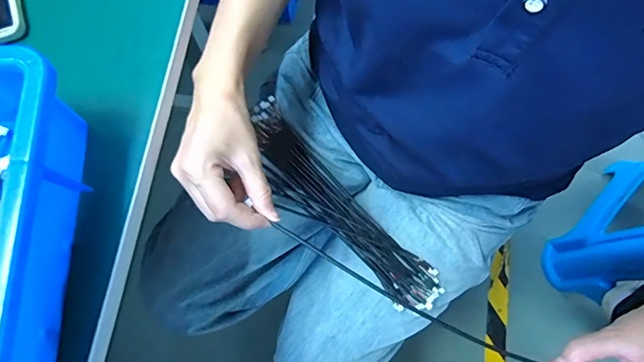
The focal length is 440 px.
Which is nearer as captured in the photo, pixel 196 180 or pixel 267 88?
pixel 196 180

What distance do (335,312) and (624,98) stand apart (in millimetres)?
362

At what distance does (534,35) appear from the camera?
0.787ft

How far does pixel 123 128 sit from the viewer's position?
32.2 centimetres

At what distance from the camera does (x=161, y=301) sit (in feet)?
1.510

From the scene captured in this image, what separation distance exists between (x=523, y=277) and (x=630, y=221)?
0.239 meters

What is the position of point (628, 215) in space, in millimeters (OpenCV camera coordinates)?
(588, 66, 841)

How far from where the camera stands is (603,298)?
838 mm

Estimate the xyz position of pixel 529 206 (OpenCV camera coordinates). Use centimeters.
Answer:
(23.4, 2.9, 49.5)

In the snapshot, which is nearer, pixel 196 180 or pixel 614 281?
pixel 196 180

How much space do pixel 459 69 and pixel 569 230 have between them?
81.2cm

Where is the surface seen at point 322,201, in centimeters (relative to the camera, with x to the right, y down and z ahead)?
(0.1, 2.3, 49.2)

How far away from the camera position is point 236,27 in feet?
1.141

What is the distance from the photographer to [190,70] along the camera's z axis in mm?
358

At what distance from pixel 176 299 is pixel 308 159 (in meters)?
0.208

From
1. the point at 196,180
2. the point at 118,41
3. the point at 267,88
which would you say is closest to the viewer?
the point at 196,180

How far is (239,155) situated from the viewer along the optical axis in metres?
0.329

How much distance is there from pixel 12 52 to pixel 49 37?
10.6 centimetres

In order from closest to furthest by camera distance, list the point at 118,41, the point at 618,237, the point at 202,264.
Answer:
1. the point at 118,41
2. the point at 202,264
3. the point at 618,237

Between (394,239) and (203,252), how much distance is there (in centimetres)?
21.3

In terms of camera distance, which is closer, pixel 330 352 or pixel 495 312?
pixel 330 352

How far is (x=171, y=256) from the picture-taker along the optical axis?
18.24 inches

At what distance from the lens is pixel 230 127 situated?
0.328m
